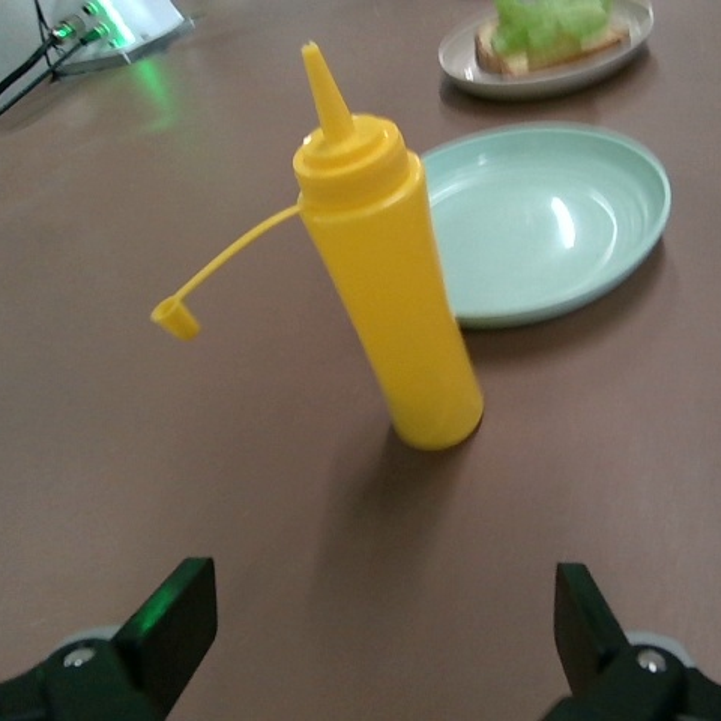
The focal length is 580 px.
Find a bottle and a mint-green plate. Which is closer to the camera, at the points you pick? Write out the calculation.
Bottle: pixel (362, 202), depth ≈ 18.4 cm
Mint-green plate: pixel (550, 211), depth ≈ 38.3 cm
Compare the depths: 18.4 < 38.3
Closer to the camera: bottle
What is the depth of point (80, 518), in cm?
30.2
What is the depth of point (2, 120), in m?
0.83
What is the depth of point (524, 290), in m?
0.33
